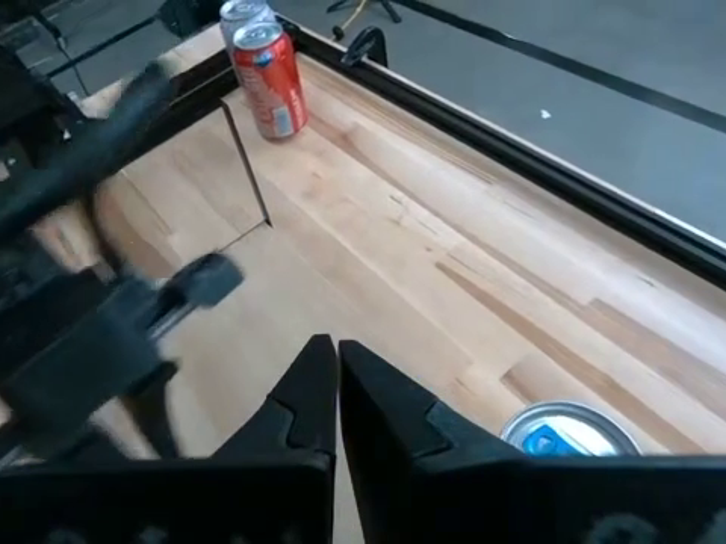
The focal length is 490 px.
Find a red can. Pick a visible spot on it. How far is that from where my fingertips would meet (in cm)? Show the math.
Where the fingertips would meet: pixel (347, 354), depth ≈ 10.9 cm
Red can: pixel (265, 61), depth ≈ 51.6 cm
Forward = object depth - fingertip depth = 51.6 - 10.9 = 40.7 cm
Right of the fingertips ≈ -4.7 cm
Down from the fingertips ≈ -24.1 cm
Straight-line distance = √(forward² + right² + down²) = √(40.7² + (-4.7)² + (-24.1)²) = 47.5 cm
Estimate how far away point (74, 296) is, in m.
0.175
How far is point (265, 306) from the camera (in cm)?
42.1
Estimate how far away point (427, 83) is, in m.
1.978
